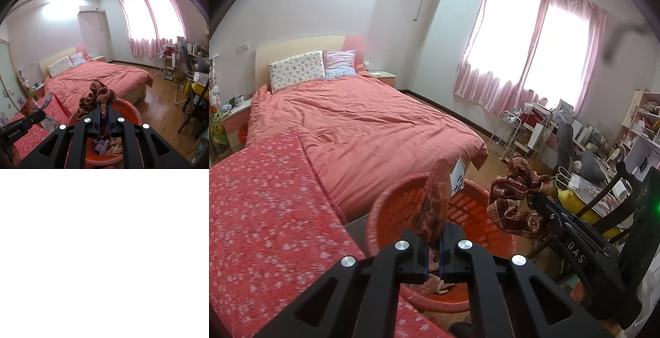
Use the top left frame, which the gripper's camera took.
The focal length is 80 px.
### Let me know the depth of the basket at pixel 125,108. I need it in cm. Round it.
30

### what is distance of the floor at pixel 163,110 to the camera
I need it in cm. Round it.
88

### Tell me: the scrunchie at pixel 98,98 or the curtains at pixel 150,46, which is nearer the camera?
scrunchie

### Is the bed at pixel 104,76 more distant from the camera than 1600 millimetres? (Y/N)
N.

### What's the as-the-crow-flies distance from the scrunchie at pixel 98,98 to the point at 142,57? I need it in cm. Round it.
249

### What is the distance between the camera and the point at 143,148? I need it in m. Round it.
0.05

